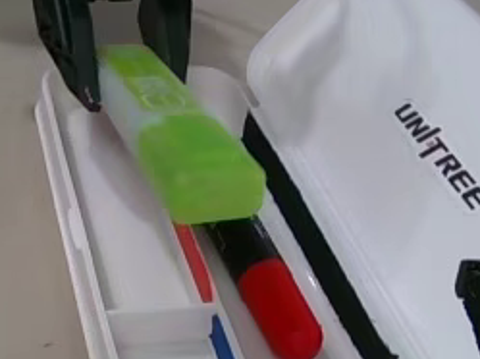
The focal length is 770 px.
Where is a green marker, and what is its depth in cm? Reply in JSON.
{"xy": [199, 170], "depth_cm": 21.0}
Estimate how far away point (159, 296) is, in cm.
25.5
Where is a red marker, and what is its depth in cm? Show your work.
Position in the image: (280, 311)
Edges: (245, 300), (290, 274)
Size in the image = sqrt((290 - 245)^2 + (300 - 274)^2) = 52 px
Real size: about 1.6 cm
Depth = focal length * real size / size in the image = 770 * 1.6 / 52 = 23.7 cm
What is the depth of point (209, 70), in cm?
32.7
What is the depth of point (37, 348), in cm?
23.7
